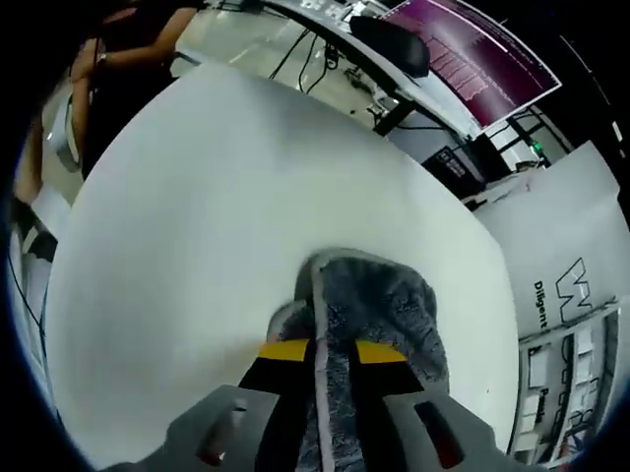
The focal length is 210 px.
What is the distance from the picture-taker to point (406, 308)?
15.2 centimetres

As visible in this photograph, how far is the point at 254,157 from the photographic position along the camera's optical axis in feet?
0.527

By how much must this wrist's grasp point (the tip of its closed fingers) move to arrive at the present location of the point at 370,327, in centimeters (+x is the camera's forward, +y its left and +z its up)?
(0.5, -1.8, -0.1)

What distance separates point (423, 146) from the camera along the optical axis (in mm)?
1704

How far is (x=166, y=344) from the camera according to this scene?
0.259 ft

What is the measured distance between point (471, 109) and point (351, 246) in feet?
1.005

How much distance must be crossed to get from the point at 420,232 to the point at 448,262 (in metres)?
0.078

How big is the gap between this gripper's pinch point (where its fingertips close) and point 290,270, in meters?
0.054

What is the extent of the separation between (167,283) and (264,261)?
0.215ft

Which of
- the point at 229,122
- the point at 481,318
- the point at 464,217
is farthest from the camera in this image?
the point at 464,217

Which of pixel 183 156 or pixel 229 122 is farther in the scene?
pixel 229 122

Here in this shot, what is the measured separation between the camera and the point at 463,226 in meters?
0.412

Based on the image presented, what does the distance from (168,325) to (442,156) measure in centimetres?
218.2

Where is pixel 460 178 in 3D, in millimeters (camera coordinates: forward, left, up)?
(1887, -1472, 742)

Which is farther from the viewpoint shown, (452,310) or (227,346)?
(452,310)

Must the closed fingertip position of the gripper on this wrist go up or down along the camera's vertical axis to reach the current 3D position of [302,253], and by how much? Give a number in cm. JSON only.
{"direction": "up", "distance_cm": 5.0}

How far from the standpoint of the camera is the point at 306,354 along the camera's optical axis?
0.086 meters

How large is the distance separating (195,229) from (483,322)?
480 mm

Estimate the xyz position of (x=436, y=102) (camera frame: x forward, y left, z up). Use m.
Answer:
(0.130, -0.094, 0.123)

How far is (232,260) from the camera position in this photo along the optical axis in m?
0.122

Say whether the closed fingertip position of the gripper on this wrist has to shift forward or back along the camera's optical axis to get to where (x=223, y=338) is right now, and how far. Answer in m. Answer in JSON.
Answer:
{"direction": "back", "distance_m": 0.028}

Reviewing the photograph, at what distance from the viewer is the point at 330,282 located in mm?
136

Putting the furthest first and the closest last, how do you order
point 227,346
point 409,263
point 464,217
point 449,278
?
point 464,217 > point 449,278 > point 409,263 > point 227,346

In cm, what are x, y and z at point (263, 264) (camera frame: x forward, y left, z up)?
(13.2, 4.2, -1.2)

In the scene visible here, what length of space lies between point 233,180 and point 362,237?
4.91 inches

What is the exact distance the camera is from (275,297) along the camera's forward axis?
0.128m

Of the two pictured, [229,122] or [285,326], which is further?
[229,122]
